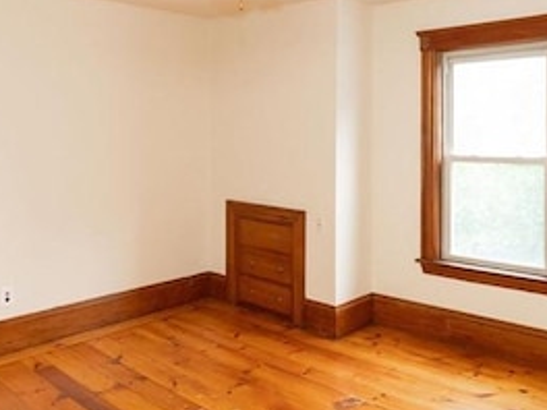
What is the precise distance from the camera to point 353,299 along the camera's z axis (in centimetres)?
445

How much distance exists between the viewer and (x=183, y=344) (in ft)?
13.9

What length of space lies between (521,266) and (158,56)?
3.17 m

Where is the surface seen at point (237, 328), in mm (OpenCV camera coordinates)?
(-263, 909, 4569)

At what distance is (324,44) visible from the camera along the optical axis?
4.18 metres

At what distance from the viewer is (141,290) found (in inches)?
190

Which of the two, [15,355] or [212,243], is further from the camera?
[212,243]

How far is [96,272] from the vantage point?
14.9ft

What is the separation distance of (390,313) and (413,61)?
1.91 meters

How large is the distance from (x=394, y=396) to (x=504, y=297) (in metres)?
1.07

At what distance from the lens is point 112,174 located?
15.0ft

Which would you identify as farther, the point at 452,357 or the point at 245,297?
the point at 245,297

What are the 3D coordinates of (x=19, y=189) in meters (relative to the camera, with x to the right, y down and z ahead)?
(-1.72, -0.13, 4.07)

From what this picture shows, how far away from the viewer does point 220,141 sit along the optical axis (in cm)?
509

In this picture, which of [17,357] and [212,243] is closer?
[17,357]

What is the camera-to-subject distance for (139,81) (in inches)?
182

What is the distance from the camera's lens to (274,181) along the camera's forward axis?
4646mm

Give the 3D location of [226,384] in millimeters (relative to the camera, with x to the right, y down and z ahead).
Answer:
(-266, 1042, 3622)

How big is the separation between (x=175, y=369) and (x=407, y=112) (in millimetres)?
2392

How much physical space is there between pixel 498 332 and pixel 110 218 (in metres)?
2.93

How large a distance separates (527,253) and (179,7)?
3.17 meters
